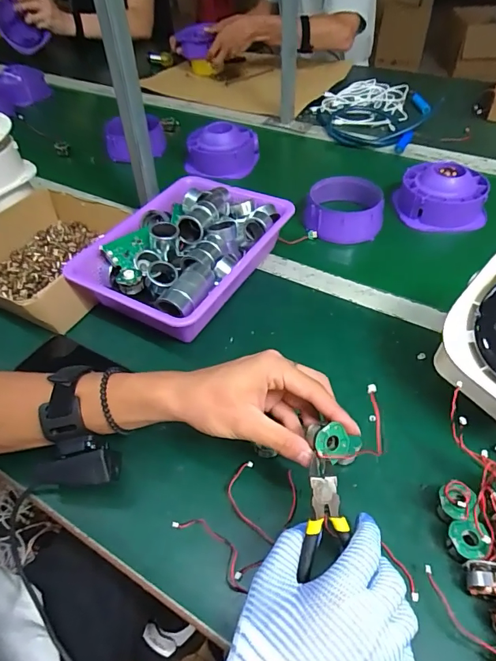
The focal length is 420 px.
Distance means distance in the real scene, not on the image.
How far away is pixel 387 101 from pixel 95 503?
3.141 feet

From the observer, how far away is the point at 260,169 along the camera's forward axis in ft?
3.06

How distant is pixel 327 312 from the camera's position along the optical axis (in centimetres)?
55.3

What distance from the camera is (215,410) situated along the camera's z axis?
337 mm

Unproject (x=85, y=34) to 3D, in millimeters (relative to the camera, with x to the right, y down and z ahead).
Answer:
(-426, -777, 1111)

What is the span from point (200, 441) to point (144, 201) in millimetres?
370

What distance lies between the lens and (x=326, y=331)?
0.53 meters

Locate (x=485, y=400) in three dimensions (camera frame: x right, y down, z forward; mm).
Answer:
(248, 73, 442)

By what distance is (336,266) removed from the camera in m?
0.68

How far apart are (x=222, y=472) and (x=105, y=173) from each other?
685 millimetres

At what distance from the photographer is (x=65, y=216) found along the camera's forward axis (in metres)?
0.66

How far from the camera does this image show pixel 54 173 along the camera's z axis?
2.819 ft

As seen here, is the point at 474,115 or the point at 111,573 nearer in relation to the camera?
the point at 111,573

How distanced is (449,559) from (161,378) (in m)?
0.29

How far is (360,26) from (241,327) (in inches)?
33.51

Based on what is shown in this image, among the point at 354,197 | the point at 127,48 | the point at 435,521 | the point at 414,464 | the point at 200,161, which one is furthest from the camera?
the point at 200,161

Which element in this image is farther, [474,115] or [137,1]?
[137,1]

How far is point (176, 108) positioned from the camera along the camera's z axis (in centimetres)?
95.7

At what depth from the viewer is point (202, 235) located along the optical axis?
21.45 inches

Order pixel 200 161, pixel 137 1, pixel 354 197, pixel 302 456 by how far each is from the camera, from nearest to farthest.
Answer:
pixel 302 456, pixel 354 197, pixel 200 161, pixel 137 1

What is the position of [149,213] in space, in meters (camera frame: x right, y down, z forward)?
(-0.133, -0.158, 0.573)

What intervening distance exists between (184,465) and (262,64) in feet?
3.48
